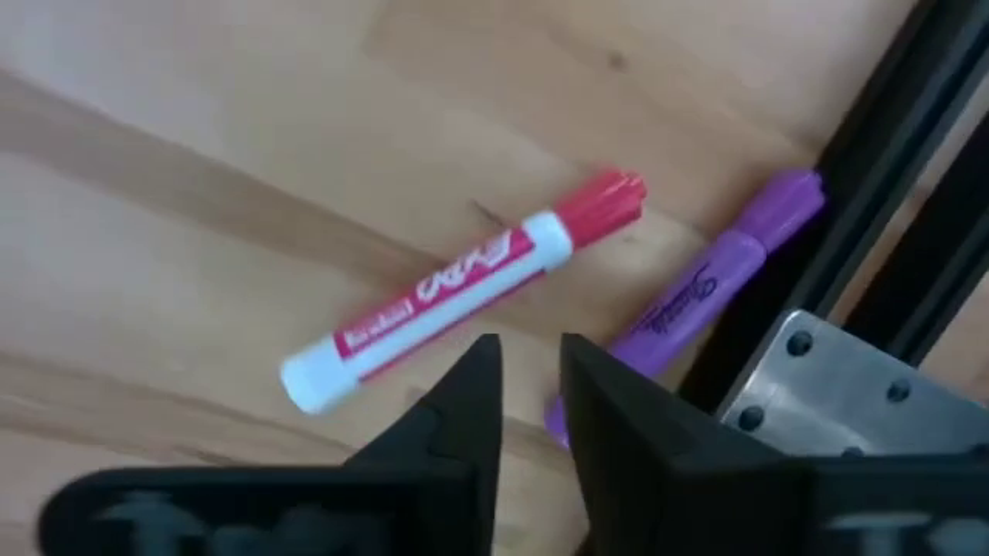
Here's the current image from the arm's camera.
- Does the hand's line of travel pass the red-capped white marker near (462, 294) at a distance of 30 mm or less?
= Yes
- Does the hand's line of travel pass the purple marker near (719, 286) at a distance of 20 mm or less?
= No
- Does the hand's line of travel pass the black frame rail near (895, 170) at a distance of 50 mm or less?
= No
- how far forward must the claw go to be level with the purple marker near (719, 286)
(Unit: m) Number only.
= 0.05
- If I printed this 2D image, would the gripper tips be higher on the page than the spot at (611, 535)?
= Yes
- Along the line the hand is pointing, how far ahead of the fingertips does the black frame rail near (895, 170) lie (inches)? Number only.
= 2
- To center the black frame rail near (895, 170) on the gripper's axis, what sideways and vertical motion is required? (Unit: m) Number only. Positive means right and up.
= 0.11, 0.03
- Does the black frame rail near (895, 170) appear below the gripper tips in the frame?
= No
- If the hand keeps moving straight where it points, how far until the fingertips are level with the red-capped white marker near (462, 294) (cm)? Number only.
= 3
